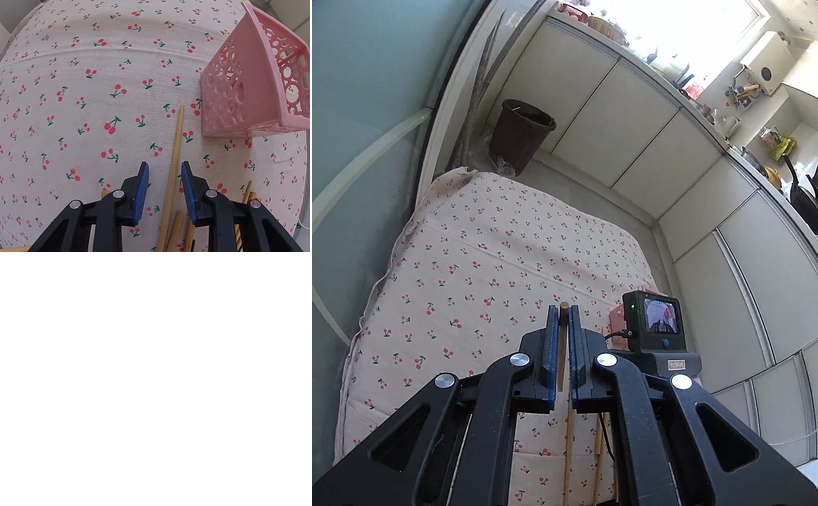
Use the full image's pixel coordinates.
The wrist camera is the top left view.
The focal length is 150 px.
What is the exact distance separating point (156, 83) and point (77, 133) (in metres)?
0.095

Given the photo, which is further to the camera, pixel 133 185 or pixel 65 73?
pixel 65 73

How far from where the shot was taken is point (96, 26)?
152mm

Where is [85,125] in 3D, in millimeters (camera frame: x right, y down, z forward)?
(-69, -1, 135)

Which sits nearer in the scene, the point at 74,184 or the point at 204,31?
the point at 74,184

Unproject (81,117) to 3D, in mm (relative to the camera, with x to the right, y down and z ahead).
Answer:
(-75, -9, 136)

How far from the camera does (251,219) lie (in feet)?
0.157

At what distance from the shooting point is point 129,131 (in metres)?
0.137

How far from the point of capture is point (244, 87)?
0.066 meters

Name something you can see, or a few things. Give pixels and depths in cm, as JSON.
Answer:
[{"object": "chopstick", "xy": [177, 140], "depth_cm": 13.7}, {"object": "pink basket", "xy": [258, 88], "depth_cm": 5.4}]

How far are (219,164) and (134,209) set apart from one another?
104 mm

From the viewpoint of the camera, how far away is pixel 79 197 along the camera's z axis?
0.122 meters

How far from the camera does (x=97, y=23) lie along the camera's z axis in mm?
153

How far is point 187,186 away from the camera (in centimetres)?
8.7

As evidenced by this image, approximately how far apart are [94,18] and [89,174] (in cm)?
20.3

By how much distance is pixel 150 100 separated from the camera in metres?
0.142

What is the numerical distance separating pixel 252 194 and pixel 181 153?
102 millimetres

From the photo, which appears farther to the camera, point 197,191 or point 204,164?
point 204,164
